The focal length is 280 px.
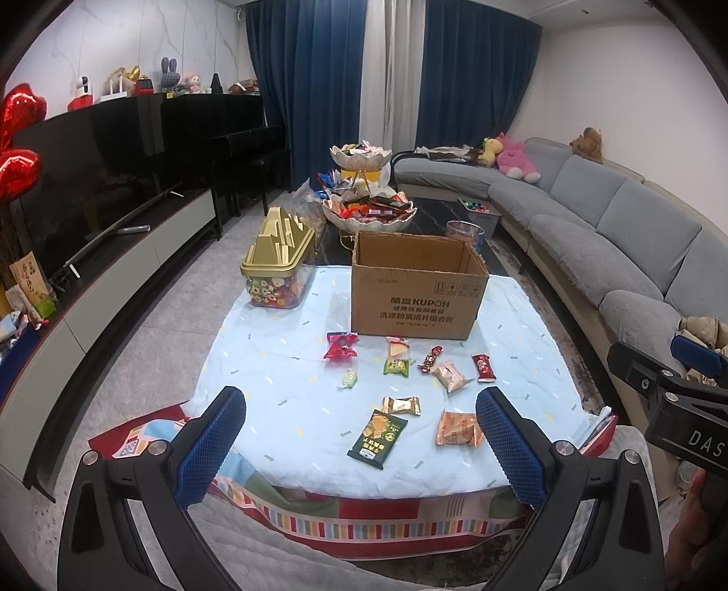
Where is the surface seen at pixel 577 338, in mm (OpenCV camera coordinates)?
(1049, 194, 1081)

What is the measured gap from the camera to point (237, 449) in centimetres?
33.1

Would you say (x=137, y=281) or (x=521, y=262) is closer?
(x=137, y=281)

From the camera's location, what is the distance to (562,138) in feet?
6.242

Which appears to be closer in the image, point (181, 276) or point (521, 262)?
point (181, 276)

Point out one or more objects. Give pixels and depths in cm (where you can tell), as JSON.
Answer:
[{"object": "television", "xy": [90, 194]}, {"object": "cardboard box", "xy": [417, 290], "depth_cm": 46.6}, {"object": "two-tier snack bowl", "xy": [370, 210], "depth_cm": 76.7}, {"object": "table", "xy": [433, 220], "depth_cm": 106.4}, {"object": "lidded candy tub", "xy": [277, 266], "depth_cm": 53.7}, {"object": "cloth", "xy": [282, 345], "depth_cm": 50.6}]

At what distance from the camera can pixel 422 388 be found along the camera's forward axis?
0.440 metres

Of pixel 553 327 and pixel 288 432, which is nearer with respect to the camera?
pixel 288 432

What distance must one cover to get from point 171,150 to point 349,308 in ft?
6.071

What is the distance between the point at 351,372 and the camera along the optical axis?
0.457 m

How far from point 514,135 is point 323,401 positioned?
3261mm

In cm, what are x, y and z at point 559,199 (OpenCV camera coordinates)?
(153.4, -77.7, 173.9)

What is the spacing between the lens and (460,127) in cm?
242.8

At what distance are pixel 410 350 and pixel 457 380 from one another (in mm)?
115

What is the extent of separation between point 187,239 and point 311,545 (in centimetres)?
167.0

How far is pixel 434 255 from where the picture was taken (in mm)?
584

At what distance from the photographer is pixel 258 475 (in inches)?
12.15

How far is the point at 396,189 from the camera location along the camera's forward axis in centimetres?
230.2
